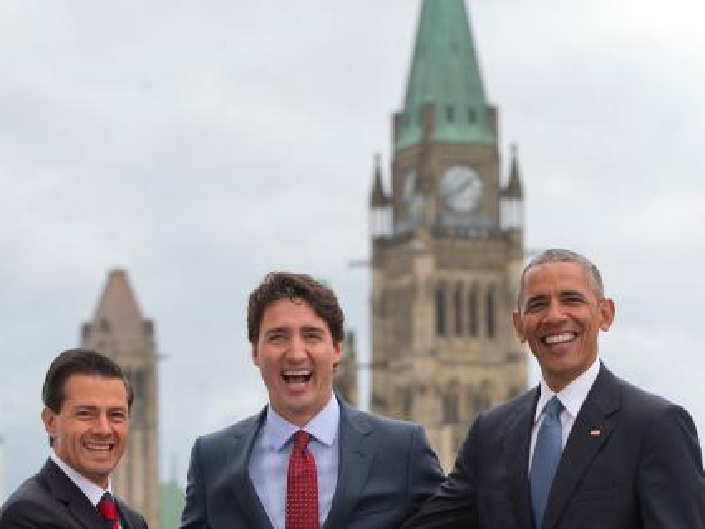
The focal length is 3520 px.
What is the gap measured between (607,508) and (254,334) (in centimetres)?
236

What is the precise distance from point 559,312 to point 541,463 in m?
0.81

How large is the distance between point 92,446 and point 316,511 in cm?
130

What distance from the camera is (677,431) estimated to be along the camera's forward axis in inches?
724

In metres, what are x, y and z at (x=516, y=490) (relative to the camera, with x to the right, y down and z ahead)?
(0.86, 1.19, 18.50)

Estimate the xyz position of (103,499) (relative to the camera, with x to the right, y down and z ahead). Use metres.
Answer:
(-1.34, 1.27, 19.04)

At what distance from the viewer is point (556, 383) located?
1870 centimetres

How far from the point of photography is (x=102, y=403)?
18955 mm

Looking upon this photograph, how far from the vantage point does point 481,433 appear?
18.7 metres

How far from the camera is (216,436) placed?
19.7 metres

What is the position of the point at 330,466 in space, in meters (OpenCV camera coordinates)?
(-0.12, 1.11, 19.36)

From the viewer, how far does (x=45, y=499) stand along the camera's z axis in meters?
18.8

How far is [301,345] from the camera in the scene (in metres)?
19.2

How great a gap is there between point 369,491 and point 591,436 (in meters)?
1.41

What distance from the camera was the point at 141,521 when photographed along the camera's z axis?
19604mm

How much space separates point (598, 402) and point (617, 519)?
655 mm

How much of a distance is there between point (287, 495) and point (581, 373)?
1.83m

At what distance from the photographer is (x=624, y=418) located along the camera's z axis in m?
18.4
